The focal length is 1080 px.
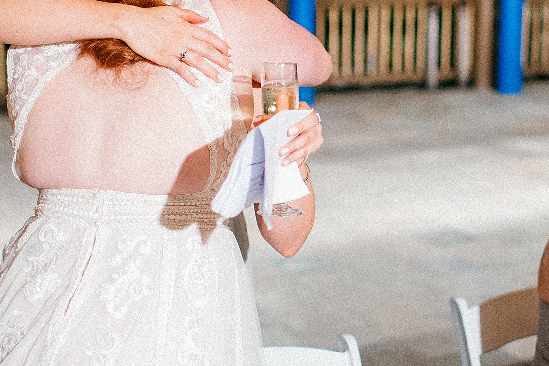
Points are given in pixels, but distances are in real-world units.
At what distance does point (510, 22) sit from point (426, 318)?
21.0 ft

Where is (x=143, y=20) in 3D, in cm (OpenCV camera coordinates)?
(-23, -28, 190)

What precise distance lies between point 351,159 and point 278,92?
240 inches

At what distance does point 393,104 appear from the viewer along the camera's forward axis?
10117mm

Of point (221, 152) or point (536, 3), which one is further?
point (536, 3)

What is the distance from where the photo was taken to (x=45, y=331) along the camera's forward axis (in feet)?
6.58

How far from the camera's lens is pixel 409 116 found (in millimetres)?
9544

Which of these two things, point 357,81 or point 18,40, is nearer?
point 18,40

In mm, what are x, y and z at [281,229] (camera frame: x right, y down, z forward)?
(15, 86, 2018)

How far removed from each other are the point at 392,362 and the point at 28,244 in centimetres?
243

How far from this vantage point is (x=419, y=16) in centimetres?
1100

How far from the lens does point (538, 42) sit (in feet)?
37.9

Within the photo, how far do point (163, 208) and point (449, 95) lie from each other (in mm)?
8857

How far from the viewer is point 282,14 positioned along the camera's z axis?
2.04 meters

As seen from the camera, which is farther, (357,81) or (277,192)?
(357,81)

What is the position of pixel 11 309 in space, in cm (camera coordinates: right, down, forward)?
(-48, 23, 206)

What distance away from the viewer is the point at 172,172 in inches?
78.5

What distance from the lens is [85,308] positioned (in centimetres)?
200

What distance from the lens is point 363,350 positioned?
4351 millimetres

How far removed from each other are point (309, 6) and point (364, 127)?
1136 millimetres

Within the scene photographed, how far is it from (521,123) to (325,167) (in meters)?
2.42
